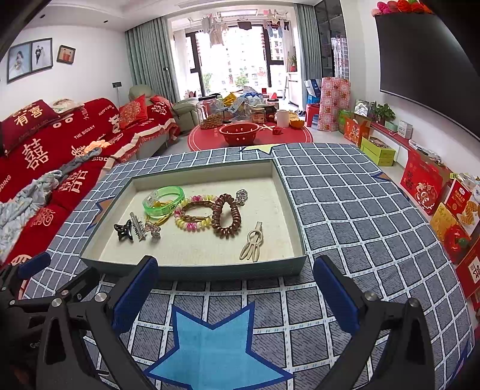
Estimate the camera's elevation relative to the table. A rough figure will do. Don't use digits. seven inches
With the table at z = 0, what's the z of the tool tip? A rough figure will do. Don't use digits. three inches
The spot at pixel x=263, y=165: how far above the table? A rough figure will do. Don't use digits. one inch
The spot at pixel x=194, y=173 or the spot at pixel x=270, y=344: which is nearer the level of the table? the spot at pixel x=270, y=344
